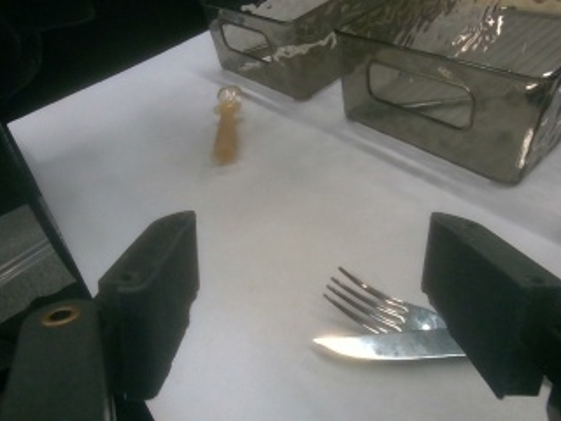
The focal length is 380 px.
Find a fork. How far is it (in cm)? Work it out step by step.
Location: (384, 313)
Opposite edges: (374, 333), (391, 296)
Span in pixels = √((391 − 374)² + (333 − 296)²) = 41 px
True span ≈ 2.3 cm
Distance = focal length × true span ÷ span in pixels = 380 × 2.3 ÷ 41 = 21.3 cm
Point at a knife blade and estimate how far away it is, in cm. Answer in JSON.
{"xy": [409, 346], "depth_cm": 18.4}
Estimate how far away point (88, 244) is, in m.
0.287
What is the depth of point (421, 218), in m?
0.242
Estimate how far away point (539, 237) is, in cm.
21.6
